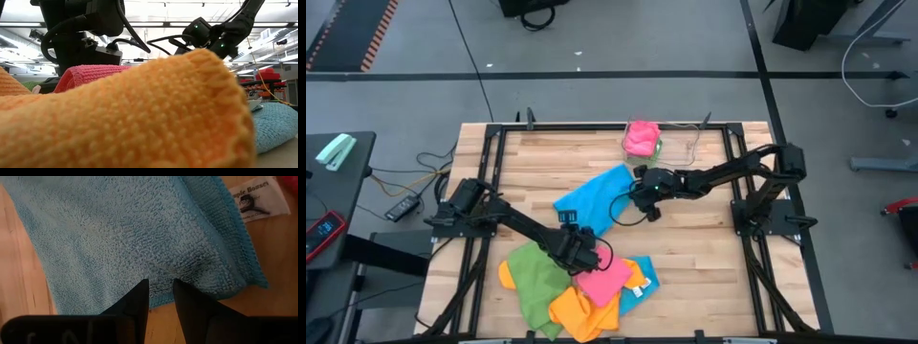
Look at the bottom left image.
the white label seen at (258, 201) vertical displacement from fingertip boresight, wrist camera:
58 millimetres up
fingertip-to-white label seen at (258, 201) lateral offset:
50 millimetres right
